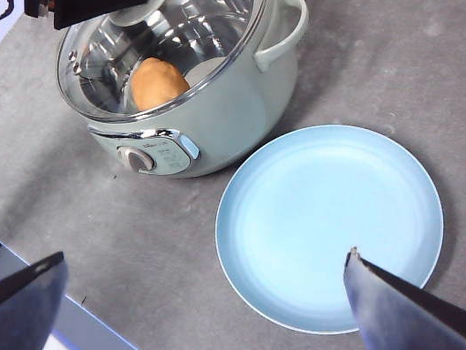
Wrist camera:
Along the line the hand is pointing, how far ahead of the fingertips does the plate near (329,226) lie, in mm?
~226 millimeters
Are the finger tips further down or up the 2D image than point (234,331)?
up
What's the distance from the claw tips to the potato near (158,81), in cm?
~31.4 centimeters
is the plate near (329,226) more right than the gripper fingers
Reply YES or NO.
YES
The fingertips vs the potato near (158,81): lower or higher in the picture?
lower
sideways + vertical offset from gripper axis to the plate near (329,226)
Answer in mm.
right by 118 millimeters, down by 102 millimeters
